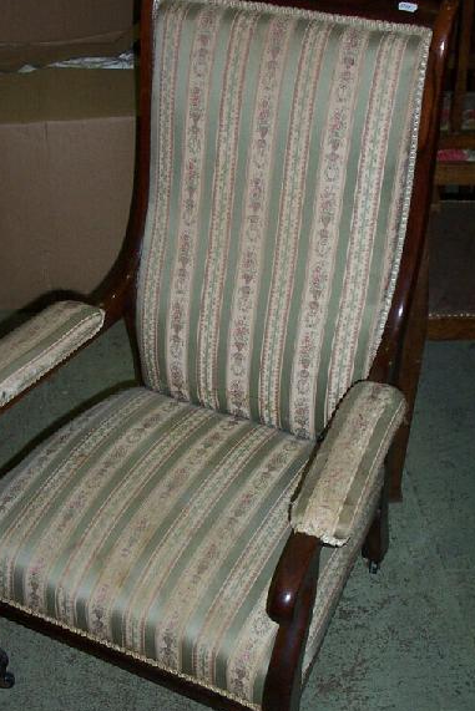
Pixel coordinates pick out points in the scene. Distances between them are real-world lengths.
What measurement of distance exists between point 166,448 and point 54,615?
320mm

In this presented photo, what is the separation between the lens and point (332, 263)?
1.50m

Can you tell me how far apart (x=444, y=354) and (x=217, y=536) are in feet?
4.42

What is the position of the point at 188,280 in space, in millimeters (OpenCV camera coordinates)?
(-83, -128, 1620)

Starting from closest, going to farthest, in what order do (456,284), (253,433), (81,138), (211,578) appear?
(211,578), (253,433), (456,284), (81,138)

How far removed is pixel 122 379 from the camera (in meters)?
2.52

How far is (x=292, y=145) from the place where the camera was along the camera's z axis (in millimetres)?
1465

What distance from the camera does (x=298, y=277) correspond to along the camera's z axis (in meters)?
1.53

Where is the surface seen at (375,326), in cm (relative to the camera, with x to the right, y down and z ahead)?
(22, -5, 150)

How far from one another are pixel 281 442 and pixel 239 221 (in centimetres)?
38

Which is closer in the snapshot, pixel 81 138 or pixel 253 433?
pixel 253 433

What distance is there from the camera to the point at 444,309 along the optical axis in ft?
6.26

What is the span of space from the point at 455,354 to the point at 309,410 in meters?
1.12

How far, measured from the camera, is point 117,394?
1.77 metres

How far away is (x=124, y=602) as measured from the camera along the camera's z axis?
4.52 feet

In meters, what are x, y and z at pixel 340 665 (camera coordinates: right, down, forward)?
(0.20, 0.59, 1.81)

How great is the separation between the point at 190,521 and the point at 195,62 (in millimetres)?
716

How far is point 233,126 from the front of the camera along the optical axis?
149 cm

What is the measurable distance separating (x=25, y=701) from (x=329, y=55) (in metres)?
1.26

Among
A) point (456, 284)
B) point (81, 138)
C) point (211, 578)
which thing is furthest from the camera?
point (81, 138)

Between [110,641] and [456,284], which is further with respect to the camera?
[456,284]

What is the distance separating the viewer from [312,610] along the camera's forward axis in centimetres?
134

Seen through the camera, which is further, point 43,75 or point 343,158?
point 43,75
